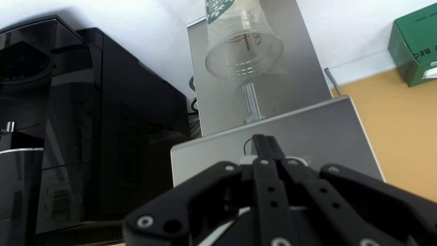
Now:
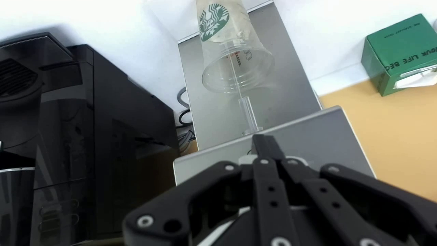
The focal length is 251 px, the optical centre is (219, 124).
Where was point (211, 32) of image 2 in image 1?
[216, 14]
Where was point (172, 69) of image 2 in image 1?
[183, 54]
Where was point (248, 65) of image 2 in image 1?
[256, 50]
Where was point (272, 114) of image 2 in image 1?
[280, 102]
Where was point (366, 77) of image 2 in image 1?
[393, 65]
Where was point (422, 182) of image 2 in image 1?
out of view
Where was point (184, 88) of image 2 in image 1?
[193, 73]
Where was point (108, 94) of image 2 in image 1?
[117, 78]
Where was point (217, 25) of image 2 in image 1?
[222, 7]
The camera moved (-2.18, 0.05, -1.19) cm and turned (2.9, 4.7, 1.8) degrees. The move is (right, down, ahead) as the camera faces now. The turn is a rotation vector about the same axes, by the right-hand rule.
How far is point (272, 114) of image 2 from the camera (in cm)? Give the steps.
Match in image 1: (280, 102)
Lens distortion: small
Corrected for the turn = (280, 102) rotated by (-2.9, -4.7, -1.8) degrees = (258, 113)
Parallax in x = 258 - 272 = -14 px
Pixels from centre = 258 - 219 = 39 px
Depth = (focal length × move right - pixels from centre × move ahead) / parallax = (251 × (-2.18) - 39 × (-1.19)) / (-14) = (-547.18 - (-46.41)) / (-14) = -500.77 / (-14) = 35.8 cm
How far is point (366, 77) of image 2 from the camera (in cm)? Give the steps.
Match in image 1: (393, 65)
Lens distortion: small
Corrected for the turn = (393, 65) rotated by (-2.9, -4.7, -1.8) degrees = (361, 76)
Parallax in x = 361 - 366 = -5 px, too small to triangulate
Depth ≈ 67.4 cm
